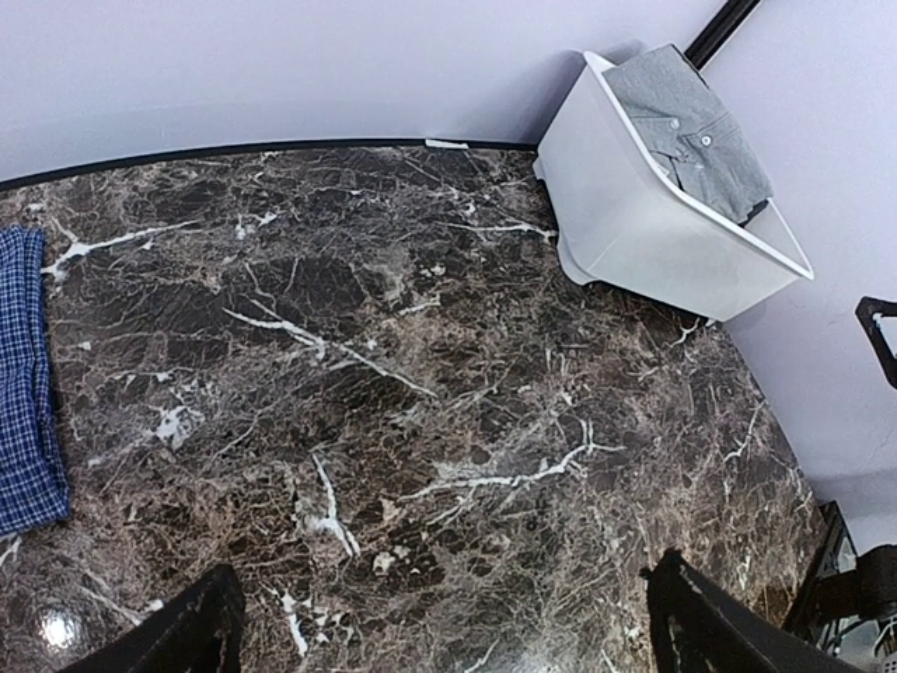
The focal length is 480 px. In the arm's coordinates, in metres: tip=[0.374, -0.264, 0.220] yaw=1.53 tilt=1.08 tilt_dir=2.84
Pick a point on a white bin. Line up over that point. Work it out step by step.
White bin: pixel (637, 234)
Where the gripper would land: (296, 609)
Offset right in the image ≈ 0.255 m
Offset up in the image ≈ 0.315 m
Image right, in the arm's axes = (cos(yaw), sin(yaw)) = (cos(1.53), sin(1.53)) = (0.041, 0.999)
Image up, in the arm's axes = (-sin(yaw), cos(yaw)) = (-0.999, 0.041)
Move = offset right × image right + offset up × image up = 0.255 × (0.041, 0.999) + 0.315 × (-0.999, 0.041) = (-0.304, 0.268) m
Target = tip + move = (0.374, -0.264) + (-0.304, 0.268) = (0.070, 0.004) m
Distance to move = √((-0.304)² + 0.268²) = 0.405 m
Lined up before moving (within 0.02 m)? 0.405 ≥ 0.02, so no
